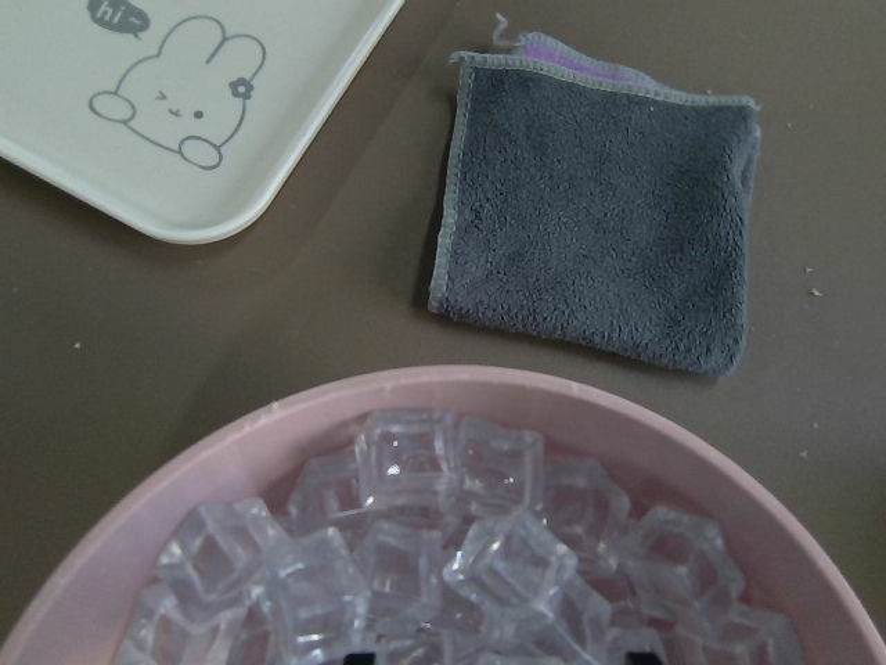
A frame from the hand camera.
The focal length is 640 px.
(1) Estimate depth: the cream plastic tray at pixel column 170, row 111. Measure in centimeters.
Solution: Approximately 26.3 cm.
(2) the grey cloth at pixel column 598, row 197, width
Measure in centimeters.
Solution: Approximately 12.1 cm.
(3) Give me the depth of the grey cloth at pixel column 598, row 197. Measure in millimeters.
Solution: Approximately 260 mm.
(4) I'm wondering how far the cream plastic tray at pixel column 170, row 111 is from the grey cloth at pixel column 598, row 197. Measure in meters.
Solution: Approximately 0.179 m.
